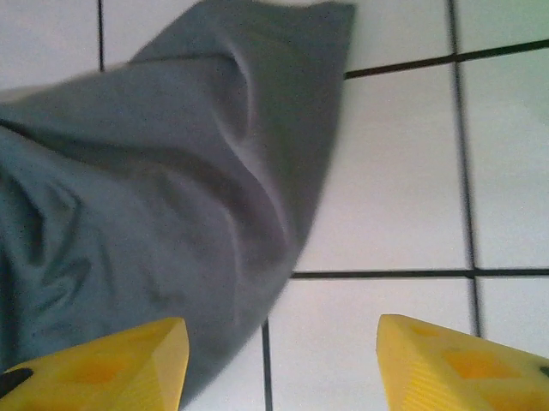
Along the camera's viewing axis, point [278, 38] is 17.9 cm out.
Along the camera's viewing axis, point [149, 58] is 20.1 cm out.
The depth of point [339, 51] is 17.0 cm.
The photo places point [21, 169] at a depth of 21.9 cm.
